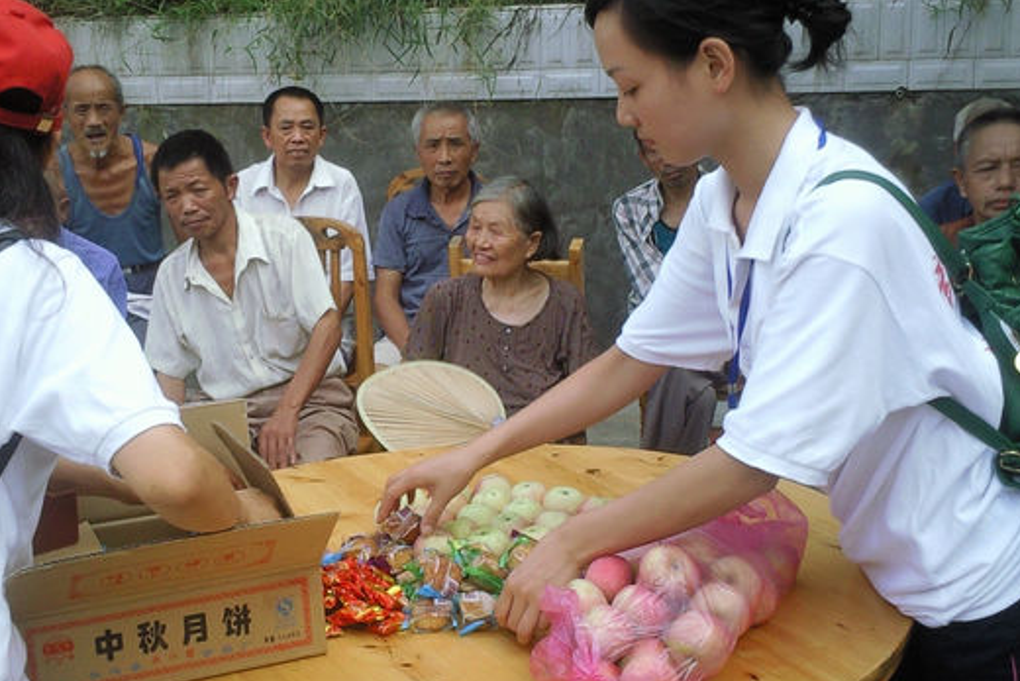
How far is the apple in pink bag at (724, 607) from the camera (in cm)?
168.9
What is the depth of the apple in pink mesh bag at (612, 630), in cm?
157.6
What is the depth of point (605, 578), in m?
1.686
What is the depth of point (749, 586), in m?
1.768
